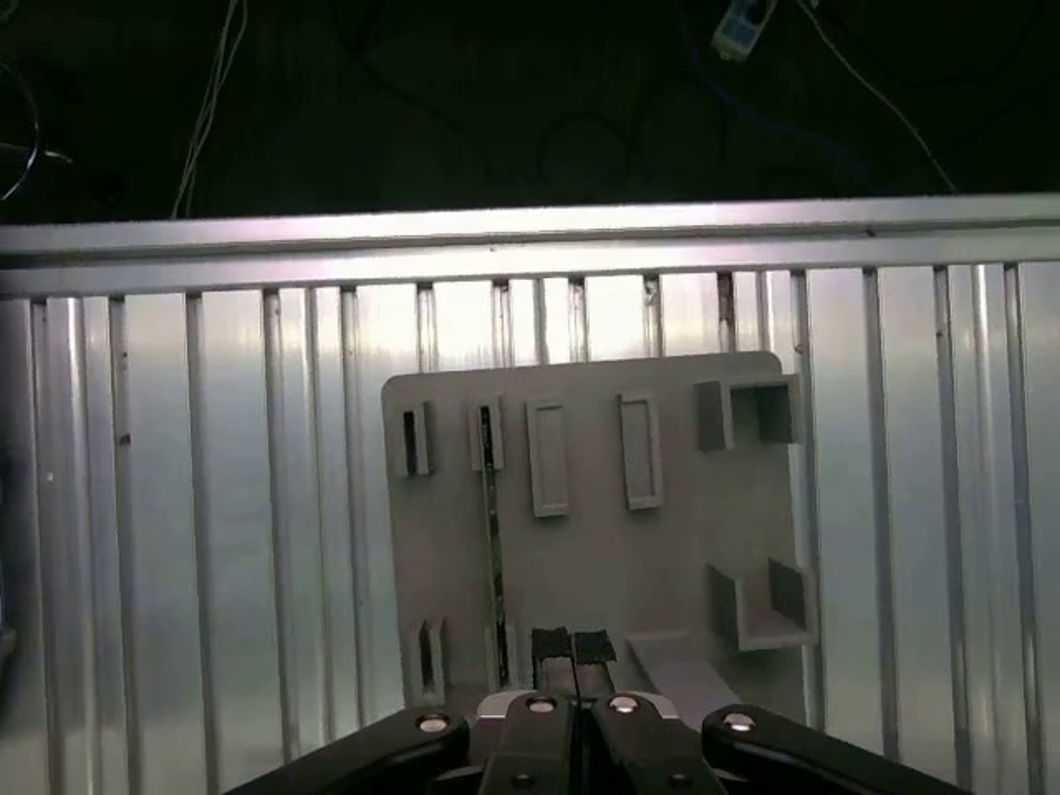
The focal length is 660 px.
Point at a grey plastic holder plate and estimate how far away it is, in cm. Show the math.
Position in the image: (641, 467)
Endpoints: (397, 561), (792, 533)
Apparent size = √((792 − 397)² + (561 − 533)²) = 396 px
Real size ≈ 20.5 cm
Distance = focal length × real size / apparent size = 660 × 20.5 / 396 = 34.2 cm
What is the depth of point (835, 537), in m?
0.349
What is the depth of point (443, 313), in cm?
34.4
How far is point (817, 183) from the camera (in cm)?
119.1
